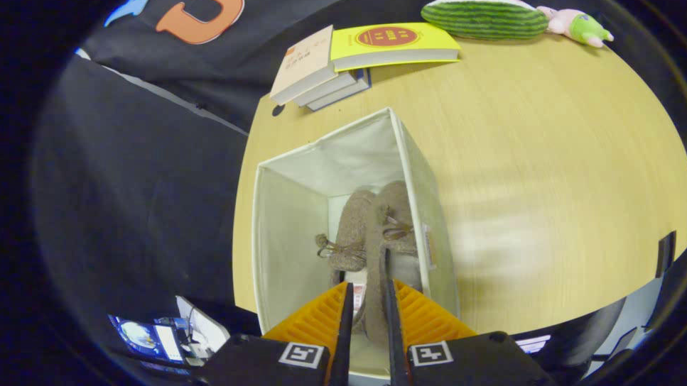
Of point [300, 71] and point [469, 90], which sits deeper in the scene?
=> Point [300, 71]
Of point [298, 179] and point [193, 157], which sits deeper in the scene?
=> Point [193, 157]
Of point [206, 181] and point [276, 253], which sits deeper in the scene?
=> Point [206, 181]
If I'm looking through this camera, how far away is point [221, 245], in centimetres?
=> 105.1 centimeters
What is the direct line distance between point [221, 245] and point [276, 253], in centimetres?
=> 97.2 centimeters
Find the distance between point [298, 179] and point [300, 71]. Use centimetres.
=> 30.4 centimeters
